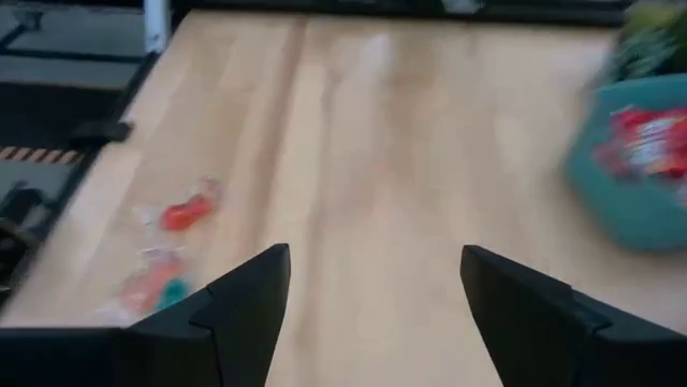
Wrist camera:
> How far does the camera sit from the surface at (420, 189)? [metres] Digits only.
0.342
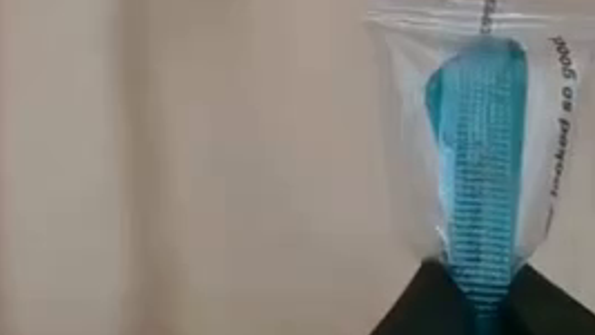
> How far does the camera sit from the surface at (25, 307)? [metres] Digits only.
0.228
